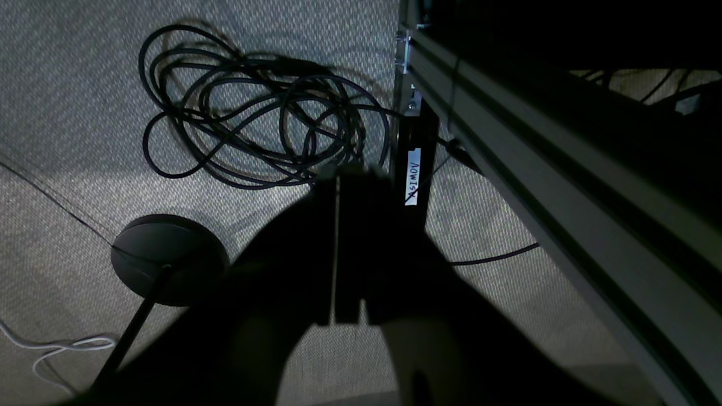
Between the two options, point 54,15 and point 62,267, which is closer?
point 54,15

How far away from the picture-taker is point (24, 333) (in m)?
1.127

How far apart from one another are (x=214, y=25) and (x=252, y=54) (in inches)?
3.41

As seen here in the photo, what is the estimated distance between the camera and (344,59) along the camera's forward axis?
77.3 cm

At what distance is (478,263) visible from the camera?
103.8 centimetres

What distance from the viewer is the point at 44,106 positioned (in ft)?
2.609

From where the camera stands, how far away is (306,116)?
824 mm

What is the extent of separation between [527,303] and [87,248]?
125.2cm

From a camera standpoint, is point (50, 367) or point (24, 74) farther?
point (50, 367)

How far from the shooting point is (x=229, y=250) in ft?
3.247

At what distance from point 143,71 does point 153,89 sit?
38mm

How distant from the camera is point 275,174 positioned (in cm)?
88.8

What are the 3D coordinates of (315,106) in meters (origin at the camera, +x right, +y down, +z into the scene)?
(-0.099, -0.210, 0.813)

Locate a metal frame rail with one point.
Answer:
(591, 196)

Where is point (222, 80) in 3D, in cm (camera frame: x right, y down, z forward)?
(-29.3, -25.7, 78.3)

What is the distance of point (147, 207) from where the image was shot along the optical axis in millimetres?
918

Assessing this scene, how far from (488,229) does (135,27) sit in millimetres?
926
